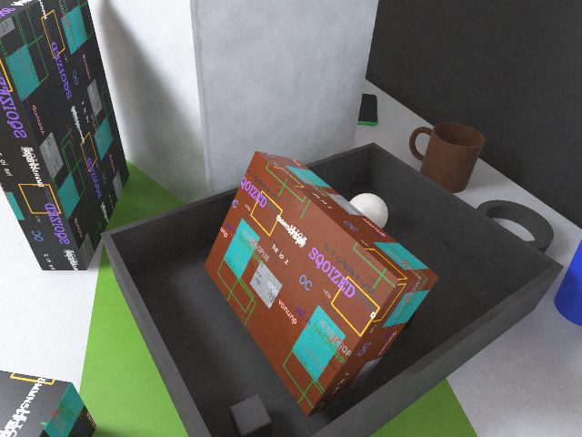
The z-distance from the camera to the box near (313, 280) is 35 centimetres.
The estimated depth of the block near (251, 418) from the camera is 35 centimetres.
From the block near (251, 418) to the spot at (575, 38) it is 65 centimetres.
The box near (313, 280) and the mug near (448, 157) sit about 38 centimetres from each other.
